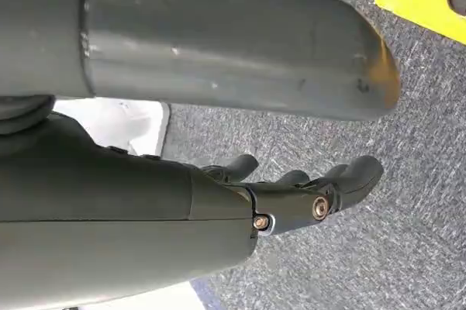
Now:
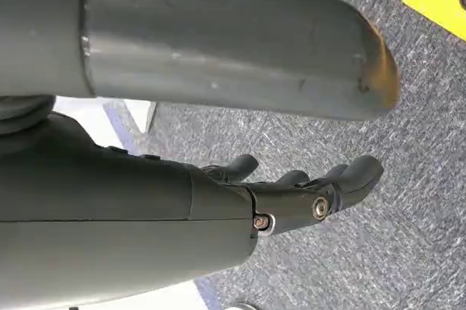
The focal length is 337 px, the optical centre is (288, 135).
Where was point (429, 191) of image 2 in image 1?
[446, 196]
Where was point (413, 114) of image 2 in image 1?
[419, 120]
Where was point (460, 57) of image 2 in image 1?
[458, 58]
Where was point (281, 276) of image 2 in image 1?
[304, 305]
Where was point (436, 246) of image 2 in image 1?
[461, 254]
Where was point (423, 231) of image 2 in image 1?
[446, 239]
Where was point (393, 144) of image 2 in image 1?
[402, 153]
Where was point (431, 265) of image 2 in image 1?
[460, 275]
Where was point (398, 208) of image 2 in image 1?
[417, 218]
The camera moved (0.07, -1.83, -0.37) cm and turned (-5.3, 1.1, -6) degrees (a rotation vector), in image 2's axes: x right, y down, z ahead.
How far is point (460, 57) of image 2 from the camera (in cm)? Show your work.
In image 1: (458, 58)
Lens distortion: small
With the camera's turn undone = (458, 58) rotated by (5.3, -1.1, 6) degrees = (463, 44)
Disparity in y = 44 − 57 = -13 px
Pixels from centre = 44 − 135 = -91 px
Depth = (focal length × move down − pixels from centre × move ahead) / disparity = (337 × (-1.83) − (-91) × (-0.37)) / (-13) = (-616.71 − 33.67) / (-13) = -650.38 / (-13) = 50.0 cm
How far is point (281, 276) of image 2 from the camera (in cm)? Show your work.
In image 1: (304, 305)
Lens distortion: small
With the camera's turn undone = (304, 305) rotated by (5.3, -1.1, 6) degrees = (281, 268)
Disparity in y = 268 − 276 = -8 px, too small to triangulate
Depth ≈ 82.8 cm
